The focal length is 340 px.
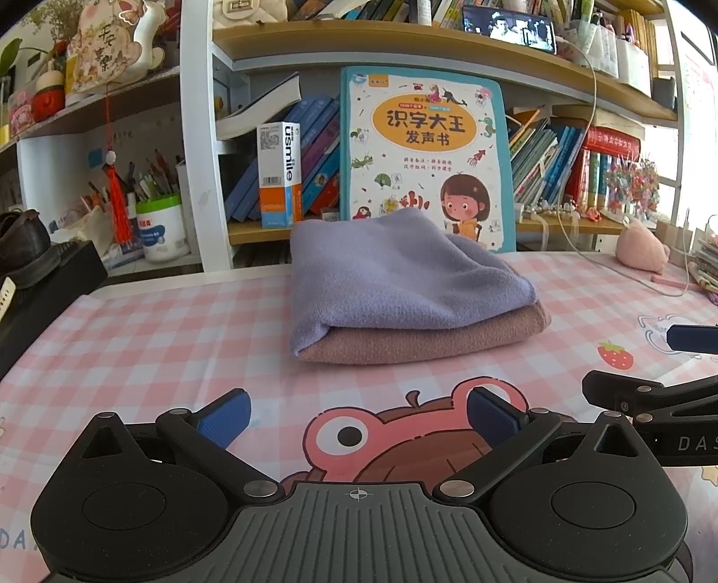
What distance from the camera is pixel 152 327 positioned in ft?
0.97

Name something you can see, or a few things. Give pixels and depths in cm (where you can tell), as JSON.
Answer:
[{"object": "folded purple garment", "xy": [395, 273]}, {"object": "folded dusty-pink garment", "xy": [430, 340], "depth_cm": 23.1}, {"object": "bookshelf", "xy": [404, 40], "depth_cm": 36.4}]

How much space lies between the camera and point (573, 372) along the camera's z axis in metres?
0.22

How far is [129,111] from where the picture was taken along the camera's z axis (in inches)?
18.81

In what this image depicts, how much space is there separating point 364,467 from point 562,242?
20.42 inches

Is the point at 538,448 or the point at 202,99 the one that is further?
the point at 202,99

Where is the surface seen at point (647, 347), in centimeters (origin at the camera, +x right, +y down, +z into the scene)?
(27.8, 3.7, 23.5)

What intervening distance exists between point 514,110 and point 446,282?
50.7 centimetres

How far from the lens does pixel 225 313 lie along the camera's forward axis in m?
0.32

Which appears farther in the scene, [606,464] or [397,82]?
[397,82]

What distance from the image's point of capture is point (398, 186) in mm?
420

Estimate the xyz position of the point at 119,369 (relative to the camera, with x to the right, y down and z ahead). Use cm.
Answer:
(-20.7, 5.2, 23.1)

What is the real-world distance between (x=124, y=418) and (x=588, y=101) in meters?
0.87

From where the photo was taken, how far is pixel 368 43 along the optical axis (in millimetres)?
380

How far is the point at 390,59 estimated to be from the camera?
42.9cm

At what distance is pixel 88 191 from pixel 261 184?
1.517ft

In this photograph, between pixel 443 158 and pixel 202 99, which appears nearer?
pixel 202 99

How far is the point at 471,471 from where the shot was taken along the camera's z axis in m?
0.07
